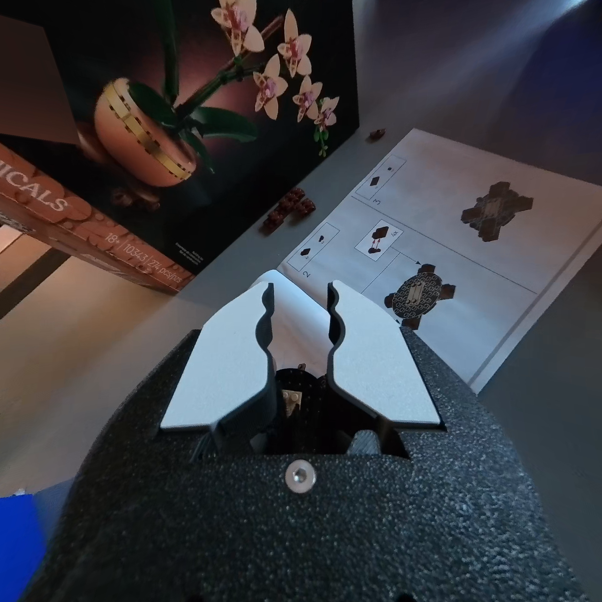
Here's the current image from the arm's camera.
<question>Is the surface at 186,310 more remote from the camera than the surface at 120,423? True or false?</question>
<answer>true</answer>
<question>I'd like to know which is nearer the camera: the surface at 579,542 or the surface at 21,470. Reply in plain English.</question>
<answer>Should be the surface at 579,542.</answer>
<question>Is it more than 20 centimetres from the camera to the surface at 431,2? True or false?</question>
<answer>true</answer>
<question>From the camera, how far is the surface at 345,45? Roughly is fine. Reply in plain English.</question>
<answer>I'd estimate 20 centimetres.</answer>
<question>What depth would a depth sensor at the camera report for the surface at 572,77? Roughly is fine. Reply in plain English.</question>
<answer>22 centimetres or so.</answer>
<question>how far apart the surface at 345,45 and the surface at 579,542
Roughly is fine. Reply in plain English.</question>
<answer>Straight line: 35 centimetres.</answer>
<question>If I drew a straight line from the surface at 572,77 to the surface at 21,470, how long would it be? Roughly is fine. Reply in plain English.</question>
<answer>About 61 centimetres apart.</answer>
